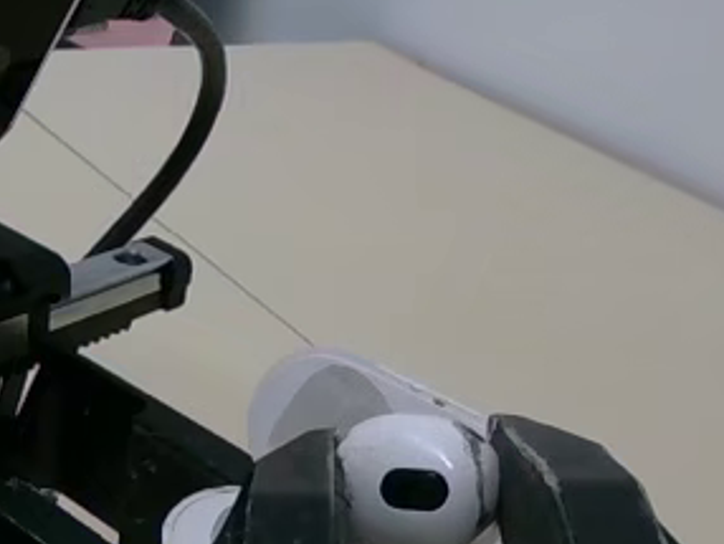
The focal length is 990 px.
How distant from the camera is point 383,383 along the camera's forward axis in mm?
153

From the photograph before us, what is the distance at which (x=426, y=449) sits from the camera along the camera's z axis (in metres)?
0.094

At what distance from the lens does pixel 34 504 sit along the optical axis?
132mm

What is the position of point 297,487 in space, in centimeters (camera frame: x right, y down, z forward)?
(-0.5, 1.8, 8.0)

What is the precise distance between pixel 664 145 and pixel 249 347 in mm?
451

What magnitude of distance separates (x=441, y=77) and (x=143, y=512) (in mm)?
768

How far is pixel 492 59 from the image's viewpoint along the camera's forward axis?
869mm

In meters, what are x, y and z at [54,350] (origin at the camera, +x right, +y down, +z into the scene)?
(-0.052, 0.013, 0.166)

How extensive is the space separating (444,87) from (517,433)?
786 mm

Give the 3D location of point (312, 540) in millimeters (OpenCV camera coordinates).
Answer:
(-4, 20, 73)

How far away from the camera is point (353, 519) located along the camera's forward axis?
92mm

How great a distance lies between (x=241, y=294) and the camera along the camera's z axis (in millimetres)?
482

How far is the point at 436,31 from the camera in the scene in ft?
2.973

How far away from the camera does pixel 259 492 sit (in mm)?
80

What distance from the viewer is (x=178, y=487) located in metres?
0.156
